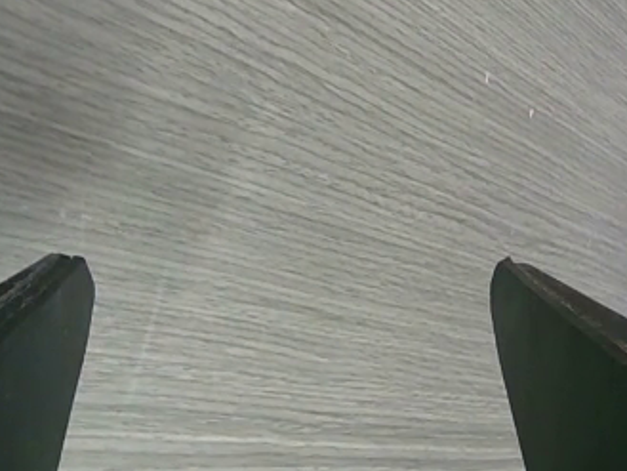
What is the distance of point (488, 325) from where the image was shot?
0.317 meters

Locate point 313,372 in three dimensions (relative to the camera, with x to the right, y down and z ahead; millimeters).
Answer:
(0, 46, 254)

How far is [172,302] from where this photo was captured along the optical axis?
0.691 feet

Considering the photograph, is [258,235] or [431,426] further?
[431,426]

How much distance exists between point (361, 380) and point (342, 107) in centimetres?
10.0

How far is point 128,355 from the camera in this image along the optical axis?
0.205 meters

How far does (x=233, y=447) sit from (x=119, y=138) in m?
0.107

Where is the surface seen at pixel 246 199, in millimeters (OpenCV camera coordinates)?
(-20, -11, 218)

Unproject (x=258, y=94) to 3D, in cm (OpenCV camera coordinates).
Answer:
(-1.6, -4.0, 21.2)

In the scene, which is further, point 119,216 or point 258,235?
point 258,235

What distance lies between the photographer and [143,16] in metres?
0.183

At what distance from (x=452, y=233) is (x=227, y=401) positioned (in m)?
0.108

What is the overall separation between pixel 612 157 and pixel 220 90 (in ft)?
0.735

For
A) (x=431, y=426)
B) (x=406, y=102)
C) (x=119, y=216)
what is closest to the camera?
(x=119, y=216)

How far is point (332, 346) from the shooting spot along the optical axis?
0.258 metres

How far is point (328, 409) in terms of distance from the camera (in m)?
0.264

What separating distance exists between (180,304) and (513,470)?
0.713ft

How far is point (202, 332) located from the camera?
0.220 m

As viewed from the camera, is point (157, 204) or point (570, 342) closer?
point (570, 342)

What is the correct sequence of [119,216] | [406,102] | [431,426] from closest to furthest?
[119,216]
[406,102]
[431,426]

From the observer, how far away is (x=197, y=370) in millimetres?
223

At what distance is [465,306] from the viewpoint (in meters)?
0.303

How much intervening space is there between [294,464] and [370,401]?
3.7cm
